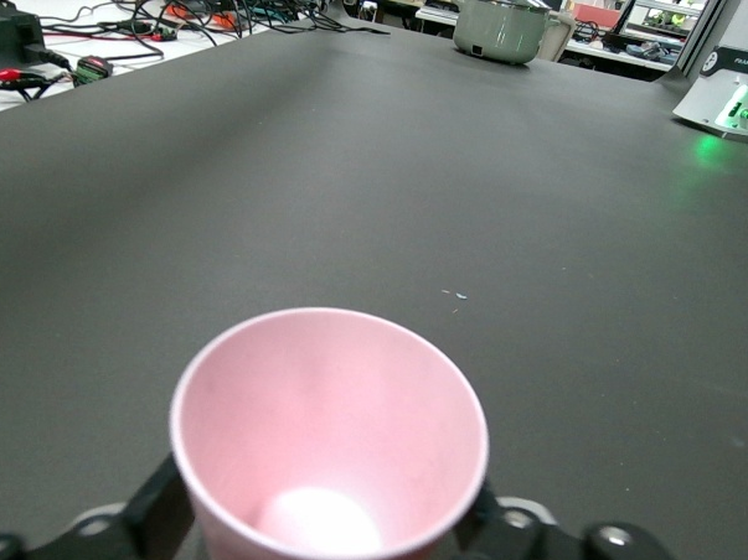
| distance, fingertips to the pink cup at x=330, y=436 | 0.6 in |
